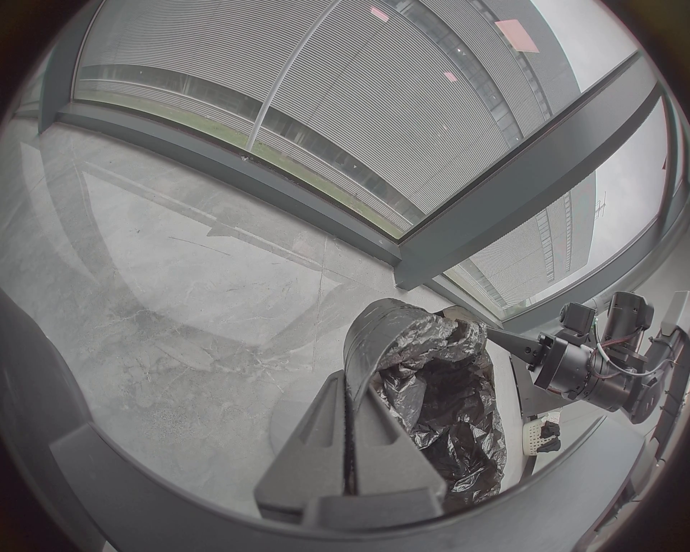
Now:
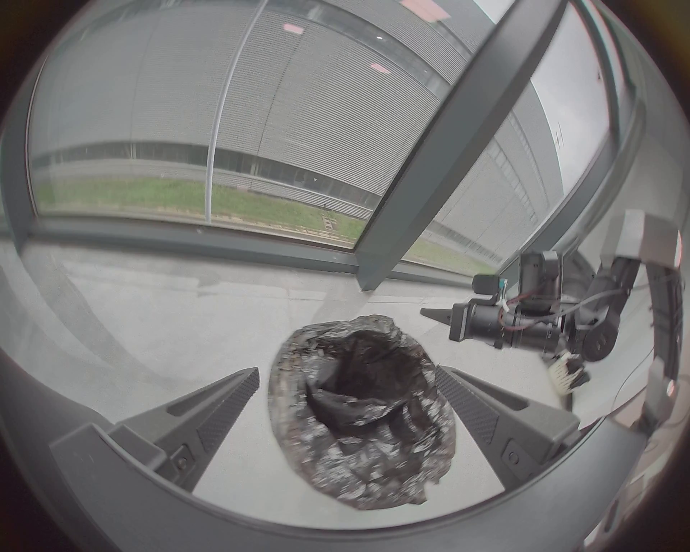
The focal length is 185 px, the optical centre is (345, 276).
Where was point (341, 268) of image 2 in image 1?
[383, 255]
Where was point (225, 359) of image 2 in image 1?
[229, 315]
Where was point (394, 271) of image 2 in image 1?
[433, 280]
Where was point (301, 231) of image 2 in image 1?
[354, 201]
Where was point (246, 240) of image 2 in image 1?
[293, 188]
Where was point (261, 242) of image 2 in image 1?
[308, 196]
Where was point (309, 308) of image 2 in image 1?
[341, 286]
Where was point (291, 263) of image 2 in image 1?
[334, 230]
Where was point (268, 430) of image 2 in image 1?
[259, 420]
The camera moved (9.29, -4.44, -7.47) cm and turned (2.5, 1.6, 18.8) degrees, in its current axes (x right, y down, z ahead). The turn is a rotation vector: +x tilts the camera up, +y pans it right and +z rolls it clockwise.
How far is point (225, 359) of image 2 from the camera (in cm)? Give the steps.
In image 1: (229, 315)
Lens distortion: too large to triangulate
Depth ≈ 33.8 cm
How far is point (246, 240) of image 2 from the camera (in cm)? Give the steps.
In image 1: (293, 188)
Lens distortion: too large to triangulate
Depth ≈ 53.1 cm
